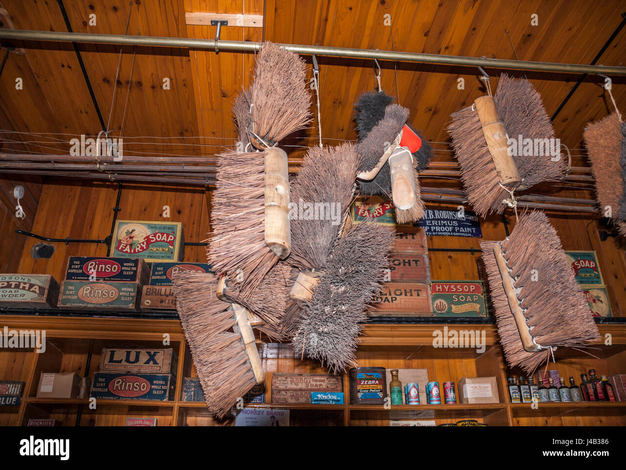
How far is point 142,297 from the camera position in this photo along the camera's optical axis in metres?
3.18

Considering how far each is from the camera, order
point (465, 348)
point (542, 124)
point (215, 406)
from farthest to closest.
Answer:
point (465, 348)
point (542, 124)
point (215, 406)

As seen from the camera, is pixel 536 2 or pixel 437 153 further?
pixel 437 153

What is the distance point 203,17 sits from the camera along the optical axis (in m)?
2.60

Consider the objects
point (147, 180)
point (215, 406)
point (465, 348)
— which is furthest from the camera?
point (465, 348)

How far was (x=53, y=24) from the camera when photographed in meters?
3.07

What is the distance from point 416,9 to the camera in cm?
290

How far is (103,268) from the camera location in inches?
126

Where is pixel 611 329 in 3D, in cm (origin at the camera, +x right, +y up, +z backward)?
(212, -67, -335)

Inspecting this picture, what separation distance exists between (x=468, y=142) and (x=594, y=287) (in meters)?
2.25

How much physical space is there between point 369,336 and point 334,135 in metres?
1.63

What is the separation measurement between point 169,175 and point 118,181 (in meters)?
0.89

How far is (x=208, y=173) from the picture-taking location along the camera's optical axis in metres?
2.68

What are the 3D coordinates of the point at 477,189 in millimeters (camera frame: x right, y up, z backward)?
(776, 213, -2213)

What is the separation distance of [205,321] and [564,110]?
3299 millimetres

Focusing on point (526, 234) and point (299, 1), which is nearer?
point (526, 234)

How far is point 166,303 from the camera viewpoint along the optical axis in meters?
3.16

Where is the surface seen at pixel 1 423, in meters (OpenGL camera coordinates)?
(-1.98, -1.19, -3.00)

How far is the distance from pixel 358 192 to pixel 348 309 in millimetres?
628

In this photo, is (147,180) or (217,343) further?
(147,180)

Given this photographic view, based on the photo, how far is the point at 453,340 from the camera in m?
3.32

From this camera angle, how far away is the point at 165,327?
311 cm

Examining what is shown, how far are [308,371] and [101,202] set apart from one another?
2.30 metres
